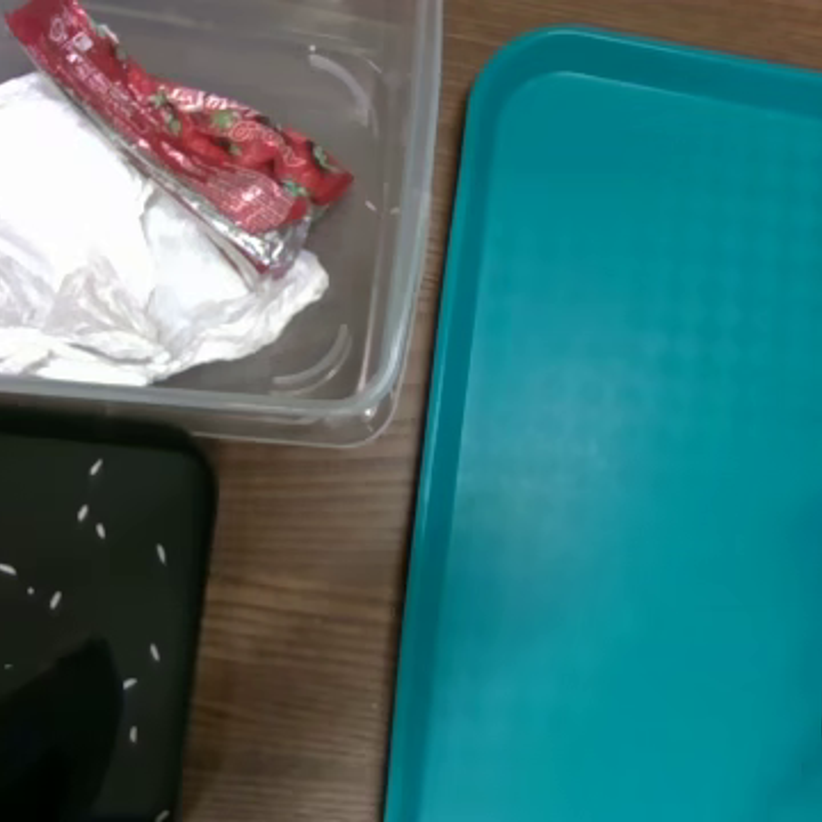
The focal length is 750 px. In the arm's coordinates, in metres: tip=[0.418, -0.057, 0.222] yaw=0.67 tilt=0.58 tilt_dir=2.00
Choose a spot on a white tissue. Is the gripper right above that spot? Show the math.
White tissue: pixel (1, 243)
Going straight down, the gripper lands at: (390, 548)
Offset right in the image ≈ -0.150 m
Offset up in the image ≈ 0.115 m
Image right, in the arm's axes = (cos(yaw), sin(yaw)) = (cos(0.67), sin(0.67)) = (0.784, 0.621)
Image up, in the arm's axes = (-sin(yaw), cos(yaw)) = (-0.621, 0.784)
Move = offset right × image right + offset up × image up = -0.150 × (0.784, 0.621) + 0.115 × (-0.621, 0.784) = (-0.189, -0.003) m
New position = tip + move = (0.418, -0.057) + (-0.189, -0.003) = (0.229, -0.060) m
Length of the move = √((-0.189)² + (-0.003)²) = 0.189 m
Lined up (within 0.02 m)? 0.189 ≥ 0.02, so no
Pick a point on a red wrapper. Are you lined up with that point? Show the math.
Red wrapper: pixel (254, 179)
Going straight down, the gripper lands at: (390, 548)
Offset right in the image ≈ -0.057 m
Offset up in the image ≈ 0.144 m
Image right, in the arm's axes = (cos(yaw), sin(yaw)) = (cos(0.67), sin(0.67)) = (0.784, 0.621)
Image up, in the arm's axes = (-sin(yaw), cos(yaw)) = (-0.621, 0.784)
Move = offset right × image right + offset up × image up = -0.057 × (0.784, 0.621) + 0.144 × (-0.621, 0.784) = (-0.134, 0.077) m
New position = tip + move = (0.418, -0.057) + (-0.134, 0.077) = (0.284, 0.020) m
Length of the move = √((-0.134)² + 0.077²) = 0.155 m
Lined up (within 0.02 m)? 0.155 ≥ 0.02, so no
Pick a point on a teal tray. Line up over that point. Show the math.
Teal tray: pixel (711, 478)
Going straight down, the gripper lands at: (390, 548)
Offset right in the image ≈ 0.145 m
Offset up in the image ≈ 0.032 m
Image right, in the arm's axes = (cos(yaw), sin(yaw)) = (cos(0.67), sin(0.67)) = (0.784, 0.621)
Image up, in the arm's axes = (-sin(yaw), cos(yaw)) = (-0.621, 0.784)
Move = offset right × image right + offset up × image up = 0.145 × (0.784, 0.621) + 0.032 × (-0.621, 0.784) = (0.094, 0.115) m
New position = tip + move = (0.418, -0.057) + (0.094, 0.115) = (0.512, 0.058) m
Length of the move = √(0.094² + 0.115²) = 0.149 m
Already lined up (within 0.02 m)? 0.149 ≥ 0.02, so no
